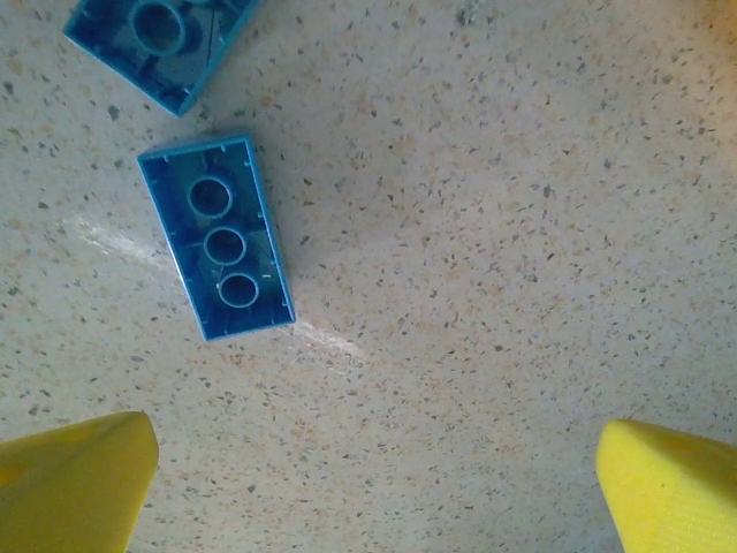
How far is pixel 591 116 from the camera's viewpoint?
16.7 centimetres

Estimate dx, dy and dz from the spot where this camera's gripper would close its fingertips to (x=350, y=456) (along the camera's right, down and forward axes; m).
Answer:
(-0.010, 0.055, 0.128)

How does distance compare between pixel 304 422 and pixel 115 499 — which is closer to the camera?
pixel 115 499

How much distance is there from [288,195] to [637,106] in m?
0.135

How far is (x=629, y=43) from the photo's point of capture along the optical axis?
0.517ft

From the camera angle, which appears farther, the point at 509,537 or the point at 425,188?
the point at 509,537

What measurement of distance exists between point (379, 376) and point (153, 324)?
96 millimetres

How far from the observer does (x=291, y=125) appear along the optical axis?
0.490ft

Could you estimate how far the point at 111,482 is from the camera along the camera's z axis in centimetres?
8.0

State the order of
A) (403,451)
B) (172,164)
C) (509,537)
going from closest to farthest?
(172,164) → (403,451) → (509,537)

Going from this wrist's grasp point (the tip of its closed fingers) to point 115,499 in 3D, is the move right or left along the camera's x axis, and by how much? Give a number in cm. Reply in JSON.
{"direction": "left", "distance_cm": 4.7}

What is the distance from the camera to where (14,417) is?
178 mm

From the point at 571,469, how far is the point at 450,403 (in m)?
0.101

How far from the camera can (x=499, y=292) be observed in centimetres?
19.4

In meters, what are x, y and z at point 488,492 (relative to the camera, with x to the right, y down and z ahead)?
(0.068, 0.123, 0.253)

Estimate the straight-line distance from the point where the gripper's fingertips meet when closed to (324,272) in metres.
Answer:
0.091

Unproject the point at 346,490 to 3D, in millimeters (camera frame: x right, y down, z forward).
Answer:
(-12, 111, 231)

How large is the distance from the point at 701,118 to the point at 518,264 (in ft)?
0.296

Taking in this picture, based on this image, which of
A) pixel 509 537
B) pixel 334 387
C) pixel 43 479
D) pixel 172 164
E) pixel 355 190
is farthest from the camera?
pixel 509 537

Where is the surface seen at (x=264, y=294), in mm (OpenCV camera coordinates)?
(-37, 7, 158)

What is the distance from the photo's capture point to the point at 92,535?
7.5 cm

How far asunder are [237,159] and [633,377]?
0.222m

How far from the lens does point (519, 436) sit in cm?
23.7

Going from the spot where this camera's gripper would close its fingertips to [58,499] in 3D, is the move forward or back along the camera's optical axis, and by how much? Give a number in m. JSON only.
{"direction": "back", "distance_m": 0.026}

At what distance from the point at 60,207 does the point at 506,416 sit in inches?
8.39

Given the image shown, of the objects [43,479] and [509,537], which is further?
[509,537]

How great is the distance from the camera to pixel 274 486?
221mm
